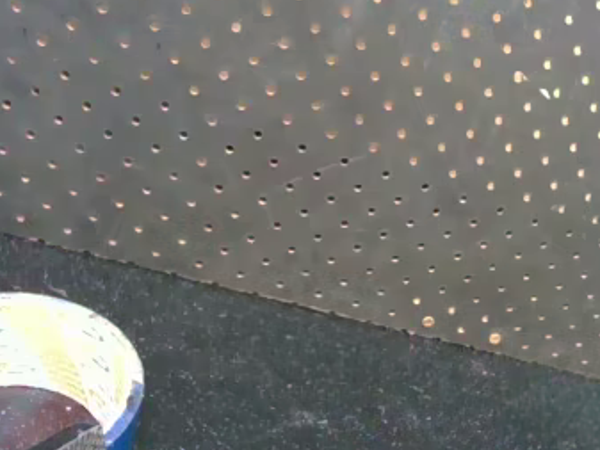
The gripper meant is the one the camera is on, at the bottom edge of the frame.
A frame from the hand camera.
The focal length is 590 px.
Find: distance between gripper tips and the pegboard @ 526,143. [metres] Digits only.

0.274

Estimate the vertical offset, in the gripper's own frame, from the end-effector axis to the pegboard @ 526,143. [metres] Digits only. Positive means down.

0.031

